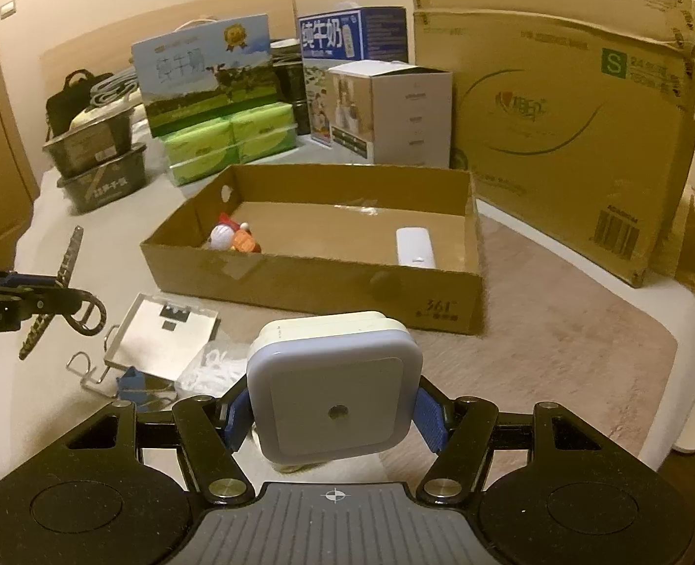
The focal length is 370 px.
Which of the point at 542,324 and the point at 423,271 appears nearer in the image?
the point at 423,271

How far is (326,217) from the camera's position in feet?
1.54

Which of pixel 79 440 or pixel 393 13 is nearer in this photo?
pixel 79 440

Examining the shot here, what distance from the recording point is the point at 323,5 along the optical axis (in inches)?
54.49

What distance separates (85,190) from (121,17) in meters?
1.28

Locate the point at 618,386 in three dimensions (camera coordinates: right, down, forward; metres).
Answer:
(0.231, 0.085, 0.240)

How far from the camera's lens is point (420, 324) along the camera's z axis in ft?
1.01

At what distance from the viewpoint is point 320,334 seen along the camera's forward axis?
106 millimetres

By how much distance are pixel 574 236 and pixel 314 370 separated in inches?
16.03

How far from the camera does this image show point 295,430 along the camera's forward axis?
0.11m

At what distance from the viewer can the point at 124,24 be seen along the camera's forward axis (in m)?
1.12

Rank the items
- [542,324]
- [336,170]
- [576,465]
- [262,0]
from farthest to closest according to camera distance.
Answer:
1. [262,0]
2. [336,170]
3. [542,324]
4. [576,465]

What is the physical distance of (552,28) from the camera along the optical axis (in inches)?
10.87

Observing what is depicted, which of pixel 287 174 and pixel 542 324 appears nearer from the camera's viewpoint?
pixel 542 324

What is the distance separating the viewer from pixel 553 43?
0.29 m

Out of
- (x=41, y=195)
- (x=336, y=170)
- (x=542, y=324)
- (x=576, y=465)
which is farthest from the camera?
(x=41, y=195)

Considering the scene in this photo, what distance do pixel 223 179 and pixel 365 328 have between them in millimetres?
434

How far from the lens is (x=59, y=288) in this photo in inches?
7.02

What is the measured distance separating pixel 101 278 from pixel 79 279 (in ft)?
0.15

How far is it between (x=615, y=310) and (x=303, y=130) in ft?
2.29

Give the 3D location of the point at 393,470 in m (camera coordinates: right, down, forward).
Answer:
(0.031, 0.124, 0.219)

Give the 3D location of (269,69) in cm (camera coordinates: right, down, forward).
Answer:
(-15.3, -42.8, 63.5)

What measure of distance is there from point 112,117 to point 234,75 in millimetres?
250
